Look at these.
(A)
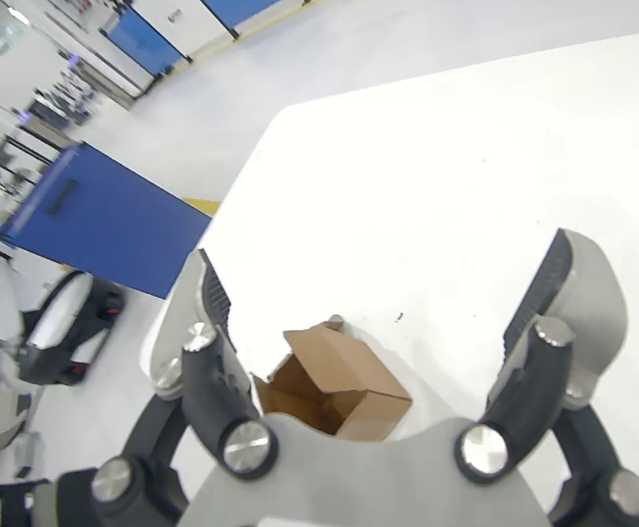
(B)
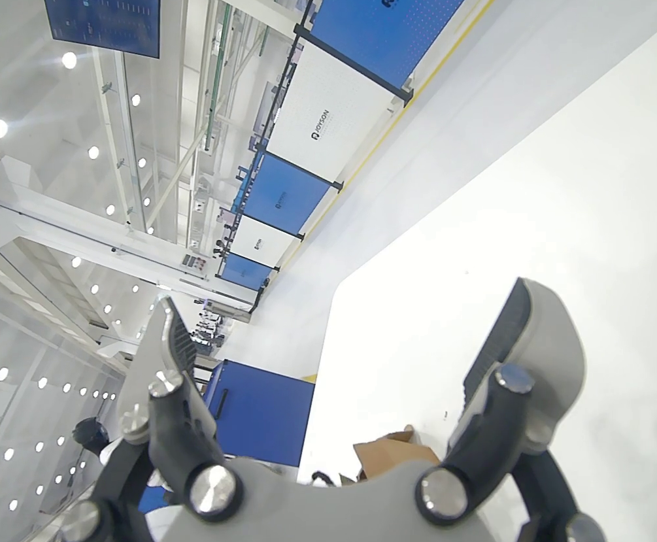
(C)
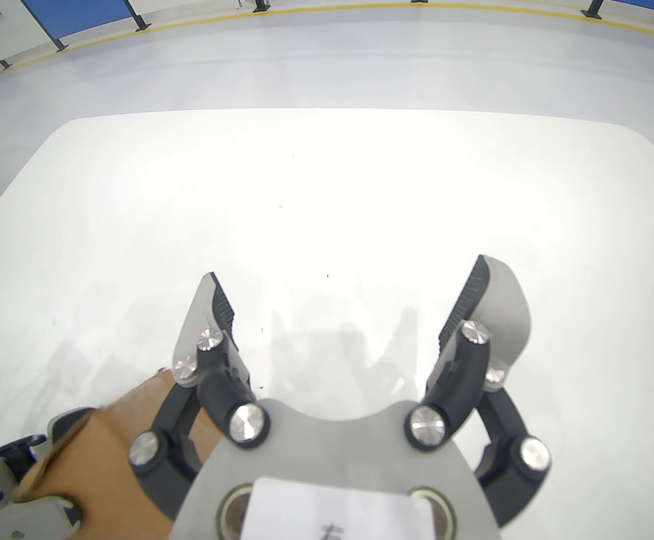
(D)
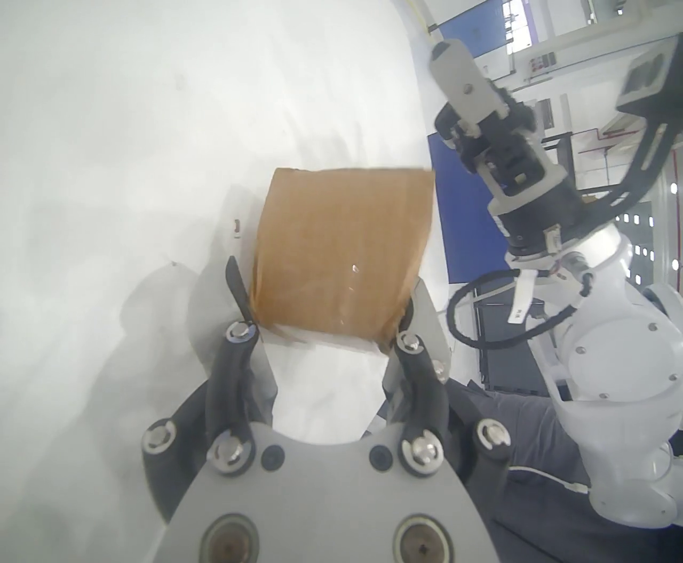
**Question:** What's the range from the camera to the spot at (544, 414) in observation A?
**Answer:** Looks like 6.2 cm.

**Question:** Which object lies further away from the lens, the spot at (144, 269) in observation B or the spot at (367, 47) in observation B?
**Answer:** The spot at (144, 269) in observation B, it's more distant.

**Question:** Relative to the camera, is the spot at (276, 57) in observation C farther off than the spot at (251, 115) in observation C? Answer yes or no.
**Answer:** Yes.

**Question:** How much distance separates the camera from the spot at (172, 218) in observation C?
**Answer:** That's 29.3 cm.

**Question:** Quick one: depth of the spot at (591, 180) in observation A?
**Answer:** Approximately 27.2 cm.

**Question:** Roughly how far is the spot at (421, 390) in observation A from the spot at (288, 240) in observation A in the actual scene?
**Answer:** I get 29.2 cm.

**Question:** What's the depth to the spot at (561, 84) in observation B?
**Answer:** I'd say 141.0 cm.

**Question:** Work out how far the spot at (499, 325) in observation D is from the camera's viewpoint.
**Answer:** That's 419.3 cm.

